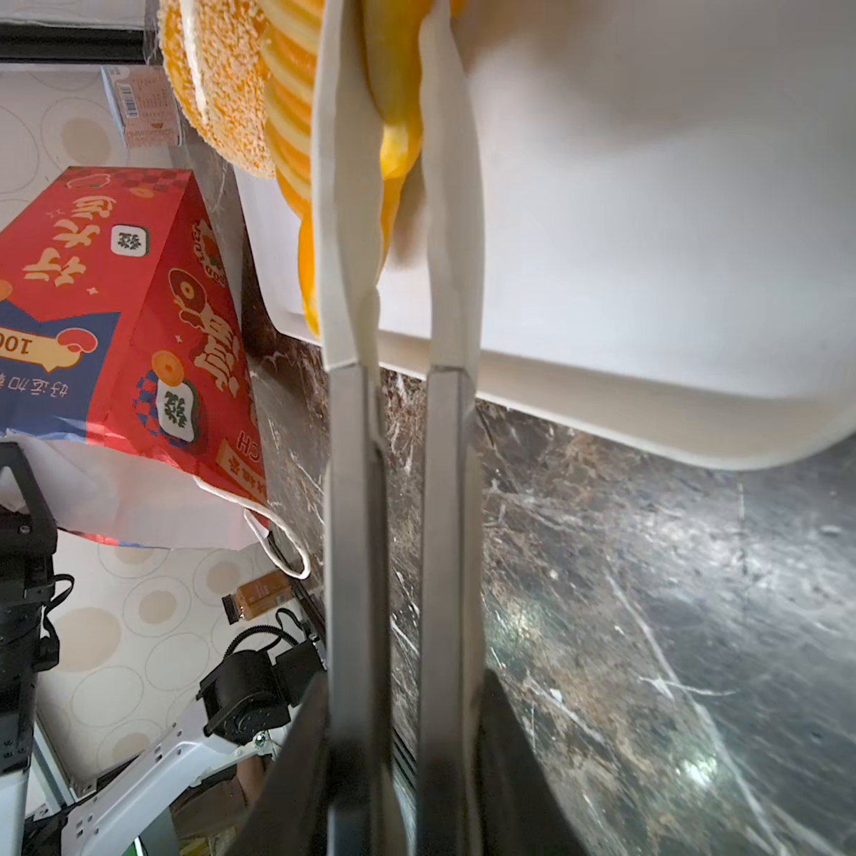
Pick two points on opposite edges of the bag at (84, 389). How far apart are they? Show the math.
Real size ≈ 28.9 cm
Endpoints: (81, 534), (89, 167)
Apparent size = √((89 − 81)² + (534 − 167)²) = 367 px
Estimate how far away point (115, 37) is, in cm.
64.5
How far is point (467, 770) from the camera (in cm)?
6.6
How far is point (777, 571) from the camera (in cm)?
11.0
